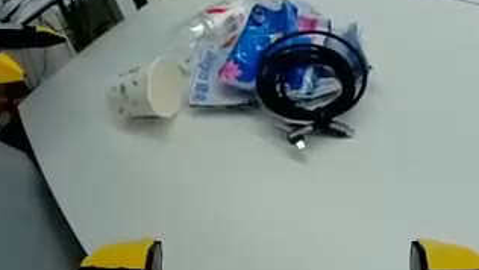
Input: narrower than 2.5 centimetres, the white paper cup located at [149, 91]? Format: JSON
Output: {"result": false}
